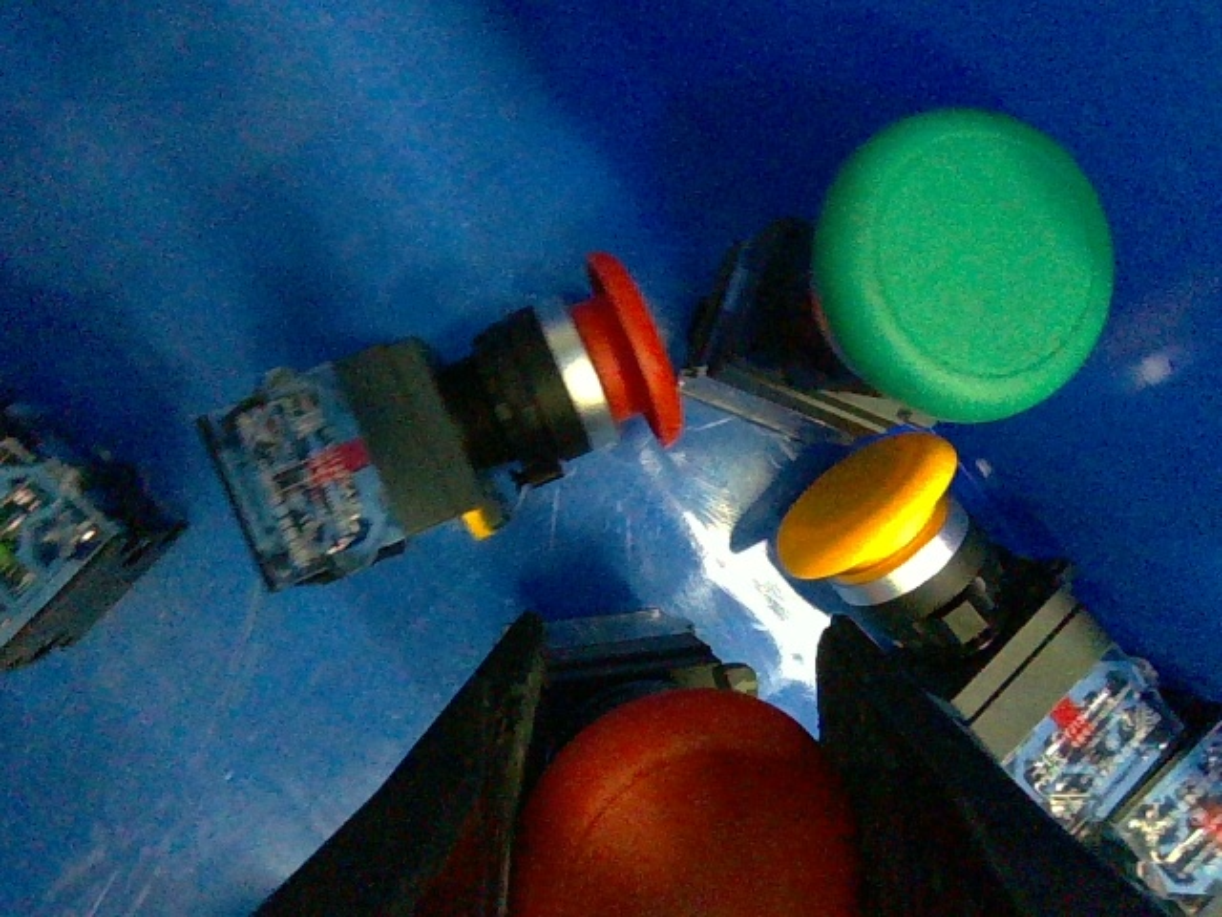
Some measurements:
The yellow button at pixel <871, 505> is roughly 36 millimetres across.
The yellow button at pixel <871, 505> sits 133 millimetres from the camera.
